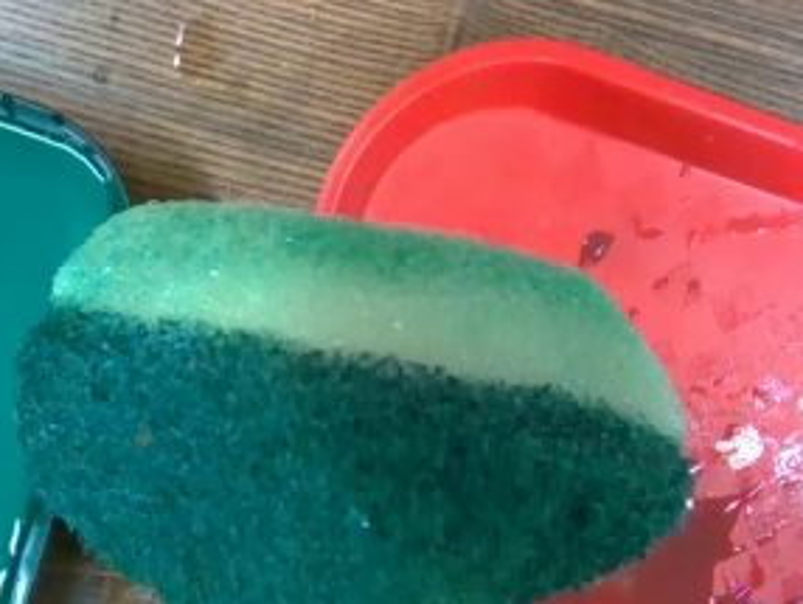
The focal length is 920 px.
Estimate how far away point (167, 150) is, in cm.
21.5
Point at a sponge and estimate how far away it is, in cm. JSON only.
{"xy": [355, 414], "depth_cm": 6.9}
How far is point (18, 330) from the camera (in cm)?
22.0
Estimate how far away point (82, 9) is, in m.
0.205
